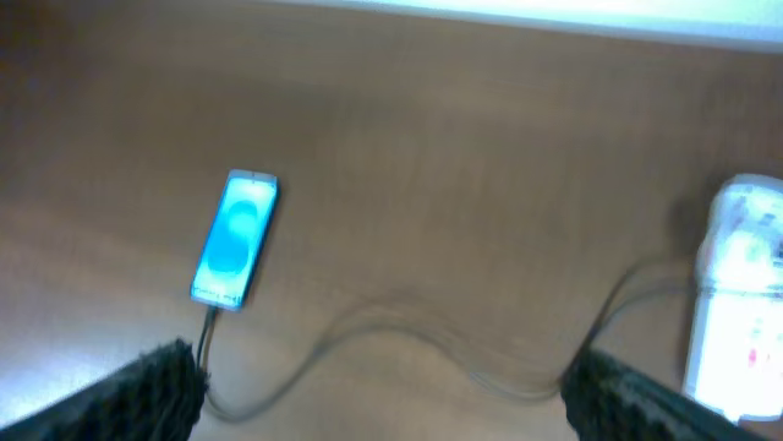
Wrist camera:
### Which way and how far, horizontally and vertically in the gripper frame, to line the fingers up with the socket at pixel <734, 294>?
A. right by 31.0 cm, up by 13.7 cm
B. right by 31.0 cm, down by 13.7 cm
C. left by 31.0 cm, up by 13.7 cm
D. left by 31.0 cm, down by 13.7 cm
B.

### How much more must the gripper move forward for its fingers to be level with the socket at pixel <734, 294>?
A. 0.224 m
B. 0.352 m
A.

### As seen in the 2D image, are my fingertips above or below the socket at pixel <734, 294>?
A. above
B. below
B.

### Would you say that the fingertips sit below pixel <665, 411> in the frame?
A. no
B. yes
A.

